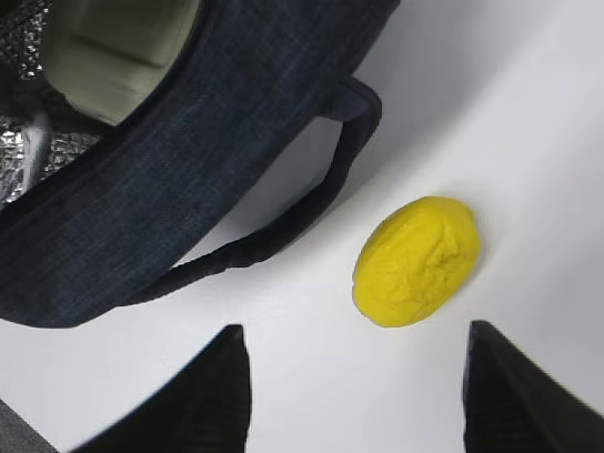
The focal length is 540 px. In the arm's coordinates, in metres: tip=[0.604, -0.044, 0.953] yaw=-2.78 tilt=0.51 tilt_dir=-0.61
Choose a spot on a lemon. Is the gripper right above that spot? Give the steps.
Lemon: at (418, 262)
Where the gripper would land: (431, 300)
Offset right in the picture ≈ -0.004 m
Offset up in the picture ≈ 0.017 m
Picture right, in the arm's axes = (cos(yaw), sin(yaw)) = (cos(-2.78), sin(-2.78)) = (-0.935, -0.354)
Picture up, in the arm's axes = (-sin(yaw), cos(yaw)) = (0.354, -0.935)
Move = offset right × picture right + offset up × picture up = -0.004 × (-0.935, -0.354) + 0.017 × (0.354, -0.935) = (0.010, -0.014) m
Goal = tip + move = (0.604, -0.044) + (0.010, -0.014) = (0.614, -0.058) m
Distance to move = √(0.010² + (-0.014)²) = 0.017 m
Lined up (within 0.02 m)? 0.017 < 0.02, so yes
